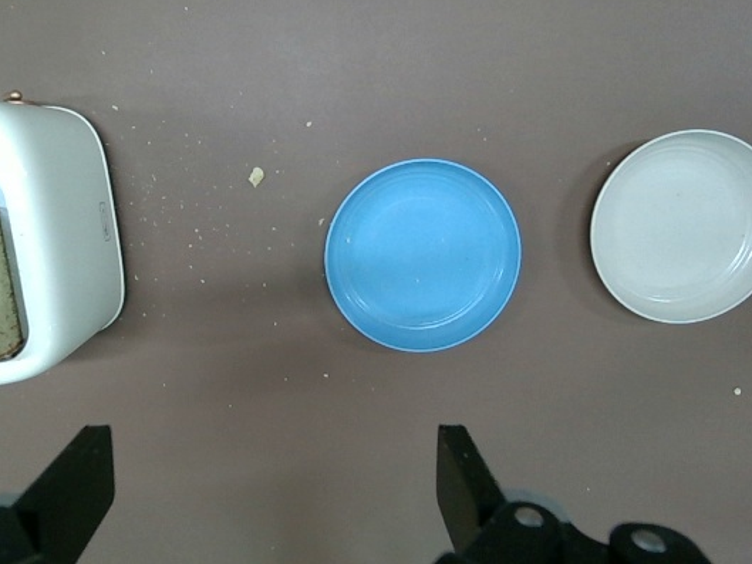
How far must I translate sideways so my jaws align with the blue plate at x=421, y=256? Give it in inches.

Estimate: 4.9 in to the right.

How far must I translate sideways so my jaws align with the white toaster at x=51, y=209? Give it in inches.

Estimate: 7.6 in to the left.

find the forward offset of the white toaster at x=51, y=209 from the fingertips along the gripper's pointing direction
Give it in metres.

Around 0.272 m to go.

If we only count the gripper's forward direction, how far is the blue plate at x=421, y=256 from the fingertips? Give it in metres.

About 0.409 m along the axis.

